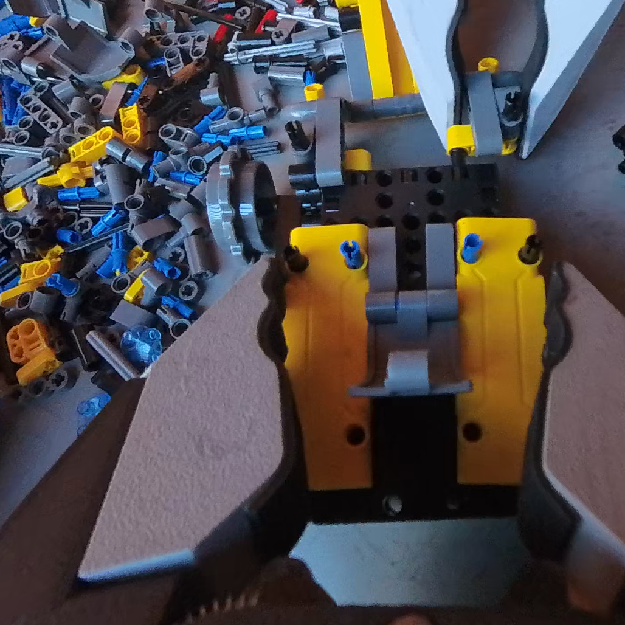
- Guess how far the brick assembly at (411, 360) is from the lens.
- 4.4 inches
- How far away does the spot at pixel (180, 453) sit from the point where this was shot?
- 3.2 inches
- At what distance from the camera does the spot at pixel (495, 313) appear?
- 4.9 inches
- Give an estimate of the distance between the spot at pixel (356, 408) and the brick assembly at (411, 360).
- 0.8 inches
